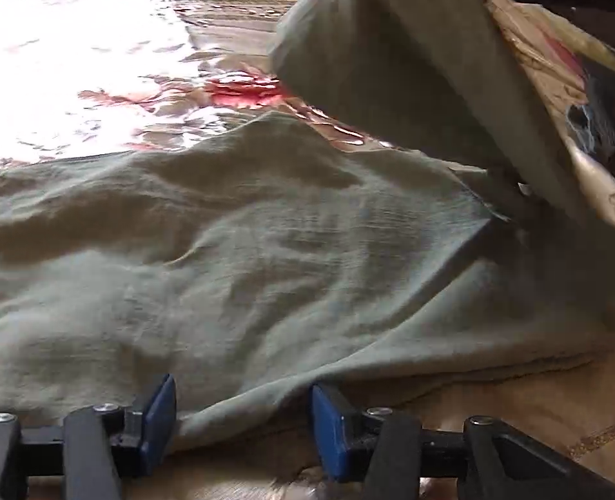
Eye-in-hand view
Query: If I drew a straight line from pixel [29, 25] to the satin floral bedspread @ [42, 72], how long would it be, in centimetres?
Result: 26.1 centimetres
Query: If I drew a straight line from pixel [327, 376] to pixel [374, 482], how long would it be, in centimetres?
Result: 8.9 centimetres
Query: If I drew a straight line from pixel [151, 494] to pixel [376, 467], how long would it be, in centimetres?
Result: 8.8 centimetres
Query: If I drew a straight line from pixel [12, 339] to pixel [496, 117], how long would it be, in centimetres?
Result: 22.4 centimetres
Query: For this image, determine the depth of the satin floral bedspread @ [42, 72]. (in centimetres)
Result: 43.7 centimetres
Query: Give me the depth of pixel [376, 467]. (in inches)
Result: 3.1 inches
